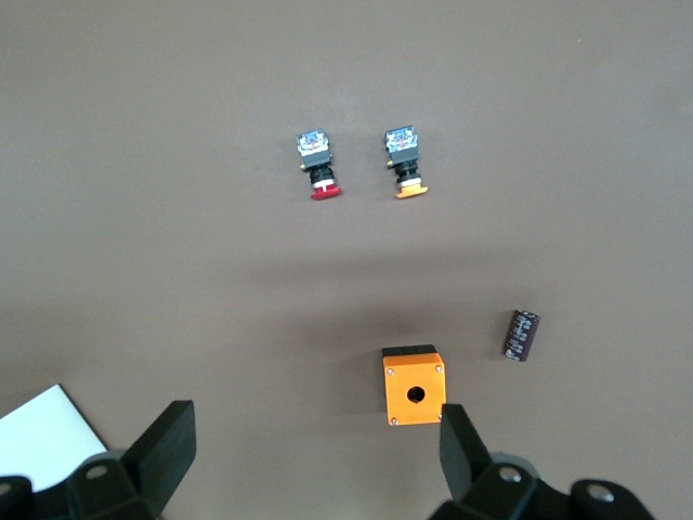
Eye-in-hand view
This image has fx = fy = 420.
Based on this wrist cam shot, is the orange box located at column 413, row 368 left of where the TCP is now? no
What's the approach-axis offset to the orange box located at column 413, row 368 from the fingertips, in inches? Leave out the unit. 13.1
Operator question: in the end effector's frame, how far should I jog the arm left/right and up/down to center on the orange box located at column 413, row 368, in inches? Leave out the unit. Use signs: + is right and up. 3.6, -4.3
